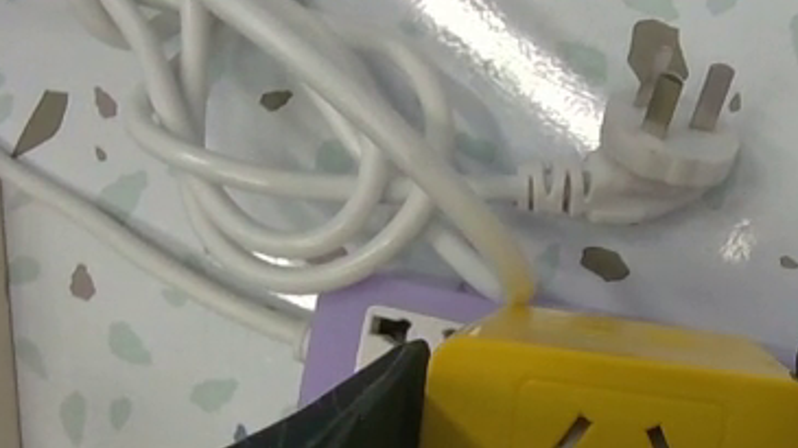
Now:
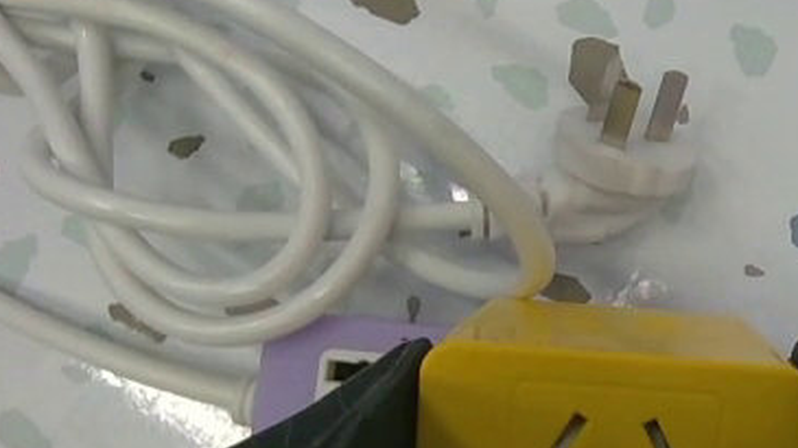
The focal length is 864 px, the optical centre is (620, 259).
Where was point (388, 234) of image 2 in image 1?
[432, 208]
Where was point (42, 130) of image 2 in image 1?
[145, 86]
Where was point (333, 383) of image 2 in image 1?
[374, 338]
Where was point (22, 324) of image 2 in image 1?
[131, 250]
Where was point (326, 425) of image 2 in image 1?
on the gripper
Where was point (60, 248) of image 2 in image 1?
[165, 184]
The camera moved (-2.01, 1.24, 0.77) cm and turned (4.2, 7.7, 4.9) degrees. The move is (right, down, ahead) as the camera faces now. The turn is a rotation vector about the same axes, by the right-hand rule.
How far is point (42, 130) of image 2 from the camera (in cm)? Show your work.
Match in image 1: (145, 86)
Lens distortion: too large to triangulate
Depth ≈ 19.3 cm
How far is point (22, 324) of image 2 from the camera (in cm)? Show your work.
Match in image 1: (131, 250)
Lens distortion: too large to triangulate
Depth ≈ 22.5 cm
